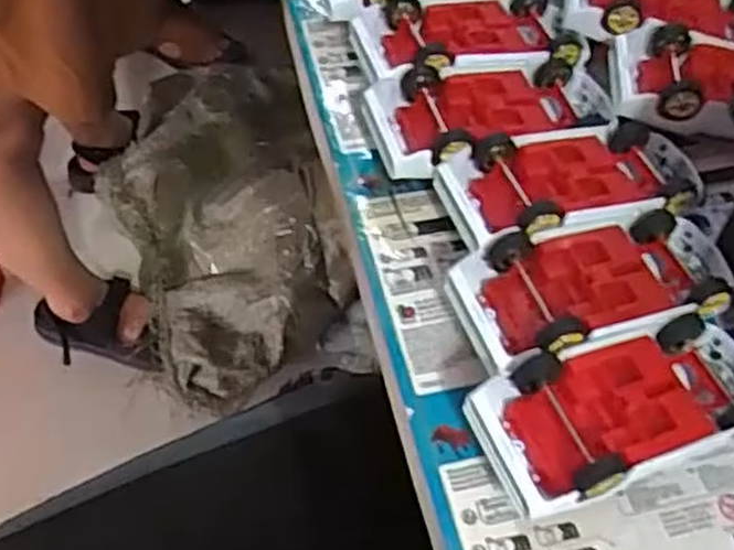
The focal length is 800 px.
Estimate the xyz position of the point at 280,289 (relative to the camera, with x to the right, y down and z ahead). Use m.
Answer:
(-0.112, 0.019, 1.038)

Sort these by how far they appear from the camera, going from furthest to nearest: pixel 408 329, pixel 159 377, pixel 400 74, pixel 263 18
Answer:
pixel 263 18, pixel 159 377, pixel 400 74, pixel 408 329

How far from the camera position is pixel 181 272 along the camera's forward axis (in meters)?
1.144

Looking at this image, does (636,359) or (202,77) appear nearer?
(636,359)

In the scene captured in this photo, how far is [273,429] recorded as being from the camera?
0.517m

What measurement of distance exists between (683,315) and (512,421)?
0.092m

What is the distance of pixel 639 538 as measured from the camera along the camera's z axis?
311 millimetres

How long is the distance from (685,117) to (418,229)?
0.150 metres

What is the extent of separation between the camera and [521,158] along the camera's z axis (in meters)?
0.383

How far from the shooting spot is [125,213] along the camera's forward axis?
115.1 cm

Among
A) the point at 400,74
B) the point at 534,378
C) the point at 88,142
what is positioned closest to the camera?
the point at 534,378

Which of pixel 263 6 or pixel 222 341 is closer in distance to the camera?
pixel 222 341

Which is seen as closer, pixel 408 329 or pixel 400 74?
pixel 408 329

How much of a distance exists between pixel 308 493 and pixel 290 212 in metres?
0.602

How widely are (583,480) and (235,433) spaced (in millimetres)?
285

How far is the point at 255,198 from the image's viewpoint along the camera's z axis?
108.6cm

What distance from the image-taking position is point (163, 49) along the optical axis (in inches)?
56.75

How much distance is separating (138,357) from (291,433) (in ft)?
2.151

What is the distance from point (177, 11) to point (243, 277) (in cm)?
69.0

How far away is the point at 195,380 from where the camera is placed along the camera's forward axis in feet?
3.438

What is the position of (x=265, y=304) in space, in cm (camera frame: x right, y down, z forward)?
(-13.1, 3.9, 103.6)

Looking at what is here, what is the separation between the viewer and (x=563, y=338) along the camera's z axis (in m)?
0.318

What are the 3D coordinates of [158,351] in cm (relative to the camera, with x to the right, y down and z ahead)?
(-28.8, 10.5, 110.3)
